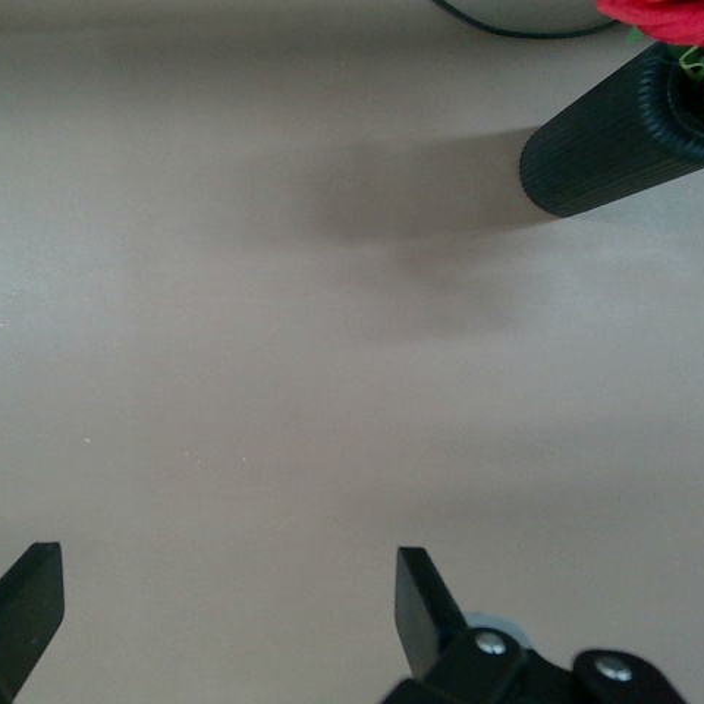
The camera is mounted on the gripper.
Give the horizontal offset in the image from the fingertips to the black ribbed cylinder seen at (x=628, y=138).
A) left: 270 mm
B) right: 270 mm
B) right: 270 mm
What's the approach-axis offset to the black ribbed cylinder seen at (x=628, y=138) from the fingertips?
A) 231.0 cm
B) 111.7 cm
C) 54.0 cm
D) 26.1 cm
D) 26.1 cm
